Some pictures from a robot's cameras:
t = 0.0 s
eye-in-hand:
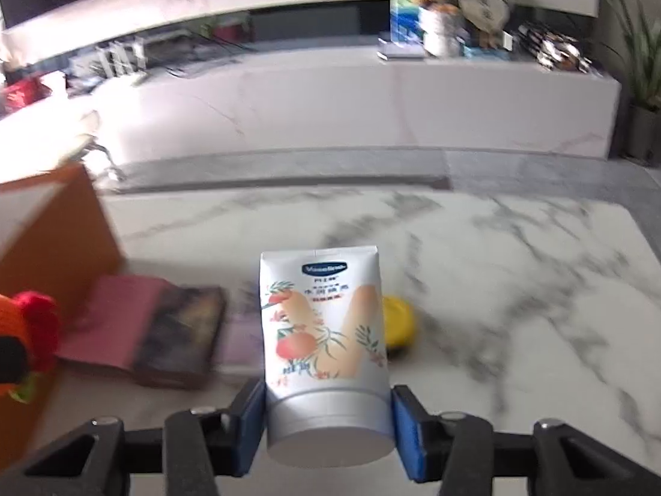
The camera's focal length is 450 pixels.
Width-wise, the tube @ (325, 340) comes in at 3.6 cm.
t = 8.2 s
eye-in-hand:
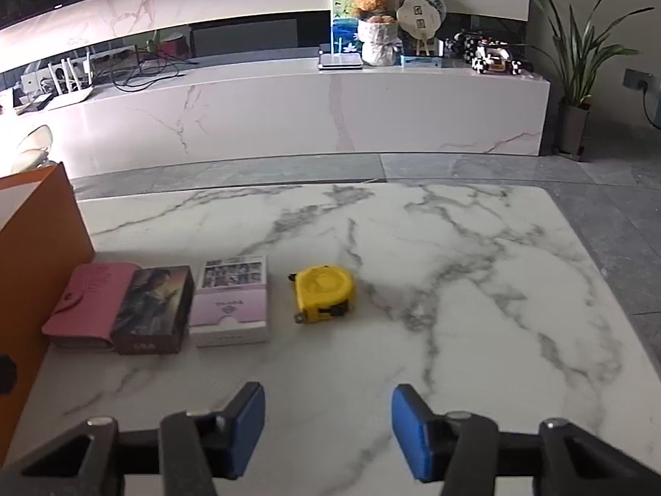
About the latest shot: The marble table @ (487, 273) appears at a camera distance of 42.1 cm.
